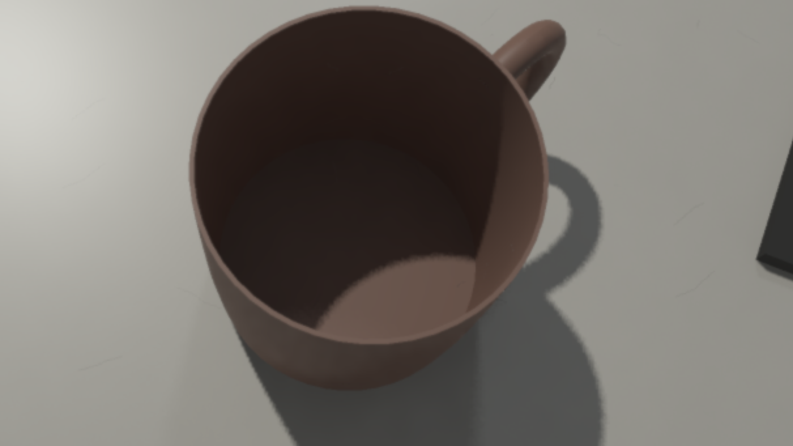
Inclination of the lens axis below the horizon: 71 deg
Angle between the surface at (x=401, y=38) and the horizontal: 90 deg
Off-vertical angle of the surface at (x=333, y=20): 0 deg
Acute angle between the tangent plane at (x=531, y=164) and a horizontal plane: 90 deg
